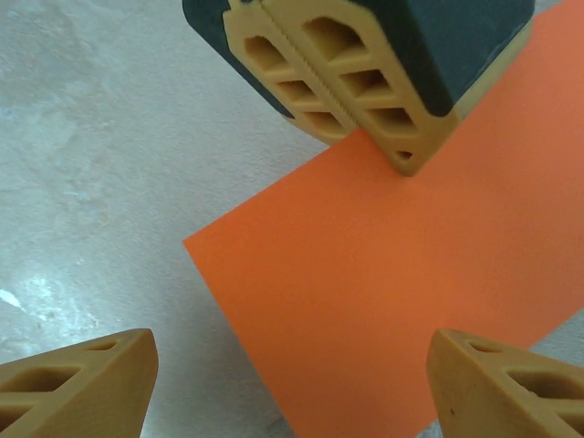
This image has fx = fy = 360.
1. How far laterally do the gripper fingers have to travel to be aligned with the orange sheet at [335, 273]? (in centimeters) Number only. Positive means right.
1.1
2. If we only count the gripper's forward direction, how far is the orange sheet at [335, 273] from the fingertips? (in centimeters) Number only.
1.2
